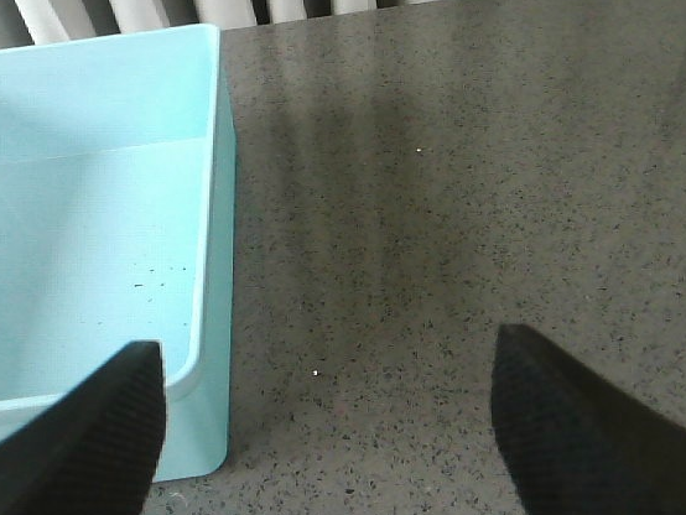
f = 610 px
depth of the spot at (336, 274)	412mm
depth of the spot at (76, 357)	382mm
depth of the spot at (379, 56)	593mm
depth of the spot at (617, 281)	387mm
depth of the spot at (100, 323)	399mm
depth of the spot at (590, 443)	80mm
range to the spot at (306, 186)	475mm
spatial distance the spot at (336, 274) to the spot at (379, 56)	282mm
